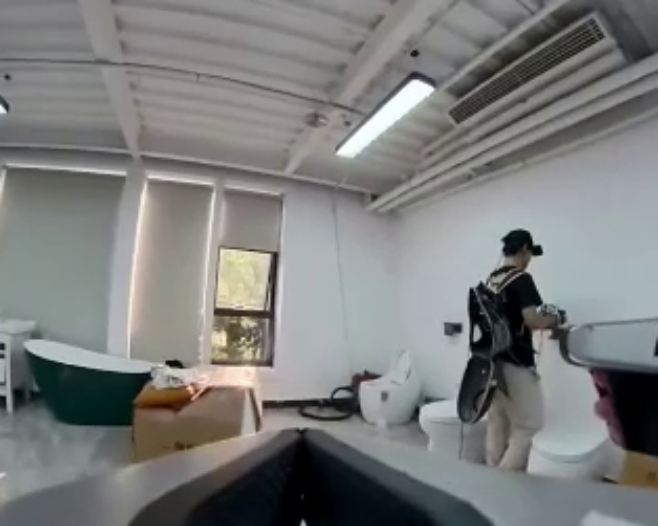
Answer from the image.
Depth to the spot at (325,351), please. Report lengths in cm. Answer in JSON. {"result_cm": 383.8}
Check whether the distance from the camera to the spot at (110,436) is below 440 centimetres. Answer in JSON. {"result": true}
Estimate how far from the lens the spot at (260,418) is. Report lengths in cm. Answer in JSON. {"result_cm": 192.9}
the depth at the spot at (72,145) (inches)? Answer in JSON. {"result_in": 102.3}
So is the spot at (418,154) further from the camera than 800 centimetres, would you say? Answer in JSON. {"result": false}
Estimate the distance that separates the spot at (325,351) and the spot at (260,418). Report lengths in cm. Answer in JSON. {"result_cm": 195.5}
